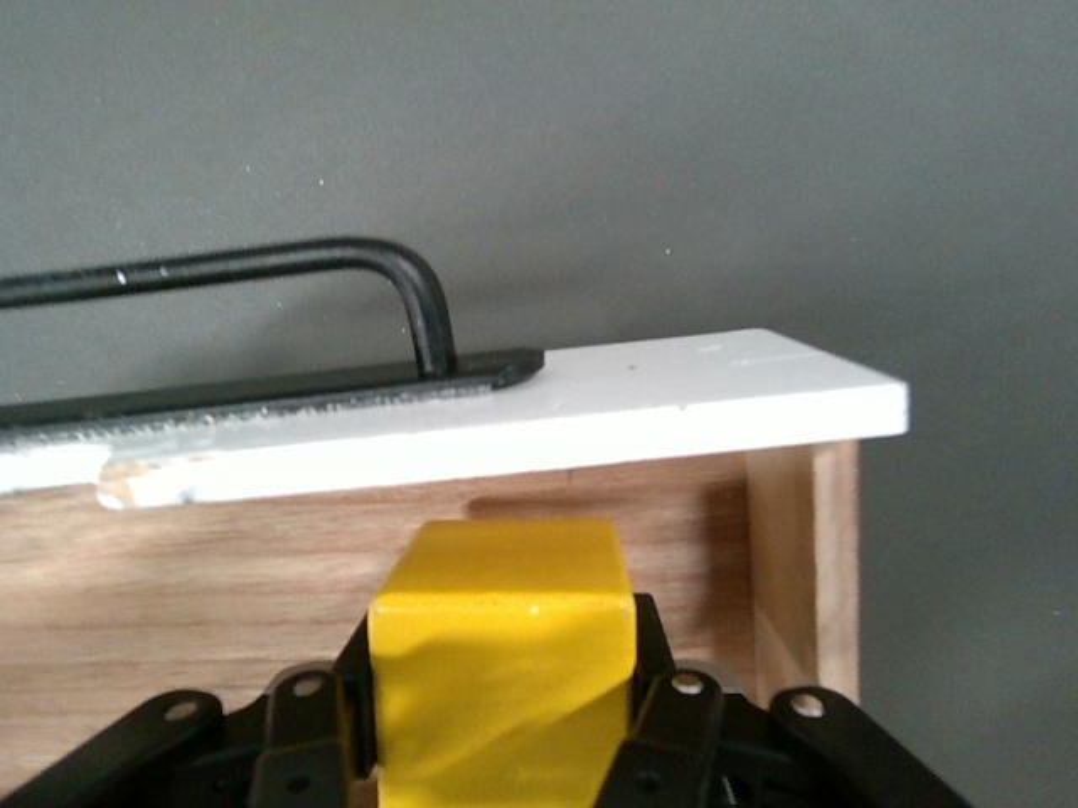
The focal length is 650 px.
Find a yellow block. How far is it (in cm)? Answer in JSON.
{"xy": [502, 621], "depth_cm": 11.8}
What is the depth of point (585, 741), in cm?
12.1
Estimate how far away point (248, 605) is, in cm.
19.3
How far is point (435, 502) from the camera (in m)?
0.188
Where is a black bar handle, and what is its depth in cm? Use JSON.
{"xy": [394, 261], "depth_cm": 13.9}
